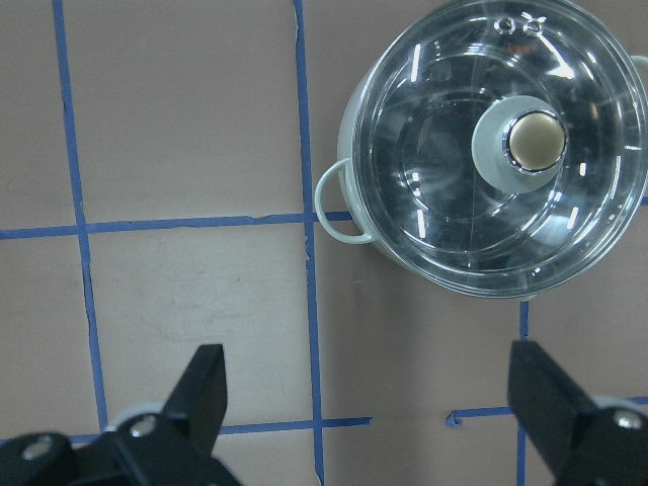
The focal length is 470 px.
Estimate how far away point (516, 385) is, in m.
0.139
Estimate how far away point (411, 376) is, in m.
0.534
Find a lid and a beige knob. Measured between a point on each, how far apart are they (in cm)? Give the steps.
Lid: at (500, 161), depth ≈ 32.6 cm
Beige knob: at (537, 137), depth ≈ 31.7 cm
Offset in the image plane ≈ 2.6 cm
Depth offset = 32.6 - 31.7 = 0.9 cm
Total distance = √(offset in the image plane² + depth offset²) = √(2.6² + 0.9²) = 2.8 cm
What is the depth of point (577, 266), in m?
0.389
